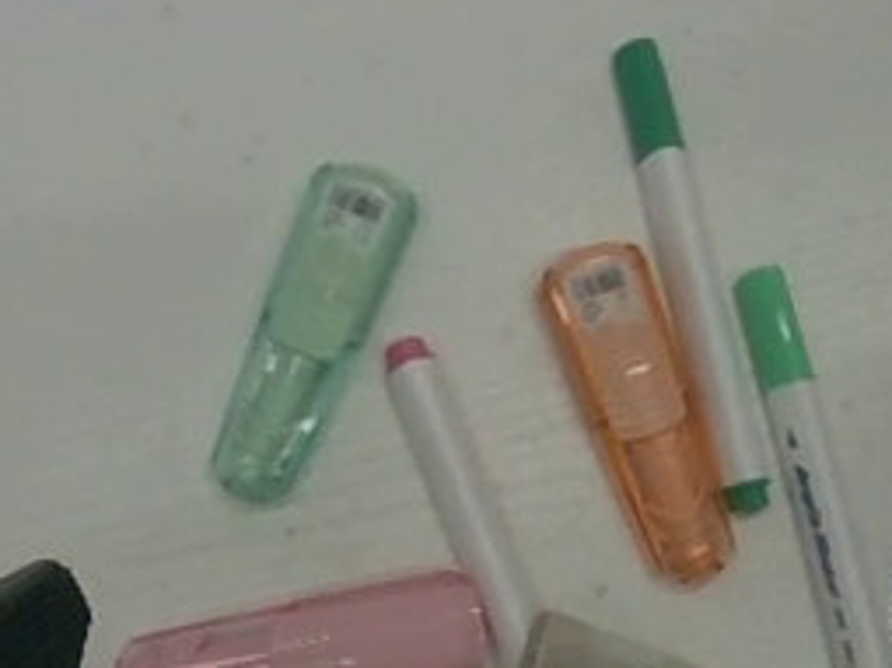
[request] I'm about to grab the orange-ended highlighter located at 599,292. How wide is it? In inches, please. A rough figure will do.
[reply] 1 in
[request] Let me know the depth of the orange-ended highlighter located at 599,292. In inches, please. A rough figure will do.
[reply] 13 in
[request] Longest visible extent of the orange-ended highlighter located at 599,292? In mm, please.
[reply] 85 mm
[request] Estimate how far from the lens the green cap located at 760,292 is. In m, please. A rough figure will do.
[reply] 0.34 m
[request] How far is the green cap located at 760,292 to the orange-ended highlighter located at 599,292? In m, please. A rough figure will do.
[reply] 0.04 m
